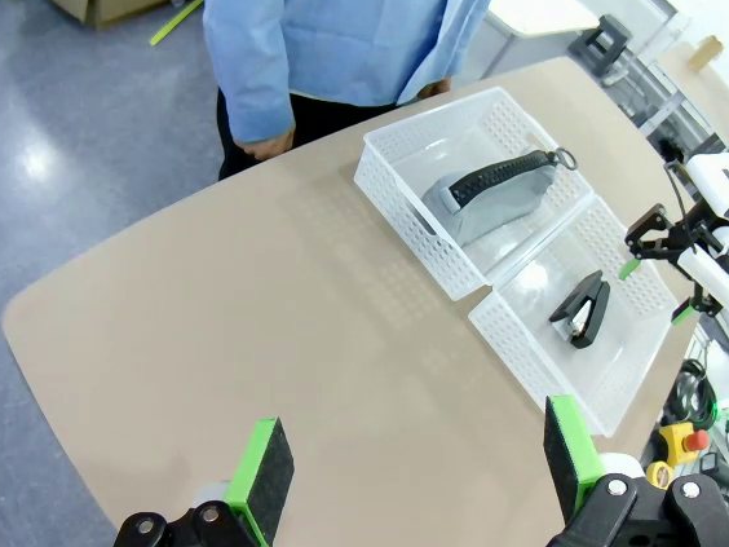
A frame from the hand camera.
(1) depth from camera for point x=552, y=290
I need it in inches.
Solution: I'd estimate 23.7 inches.
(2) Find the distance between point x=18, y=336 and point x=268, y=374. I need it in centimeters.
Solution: approx 24.8 centimeters
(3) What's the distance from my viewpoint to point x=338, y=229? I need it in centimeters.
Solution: Depth: 52.6 centimeters.
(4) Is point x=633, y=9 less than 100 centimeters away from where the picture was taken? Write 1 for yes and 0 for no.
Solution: 0
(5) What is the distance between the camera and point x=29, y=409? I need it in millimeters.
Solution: 1018 millimeters or so.
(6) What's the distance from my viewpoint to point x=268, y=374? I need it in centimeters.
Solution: I'd say 42.8 centimeters.
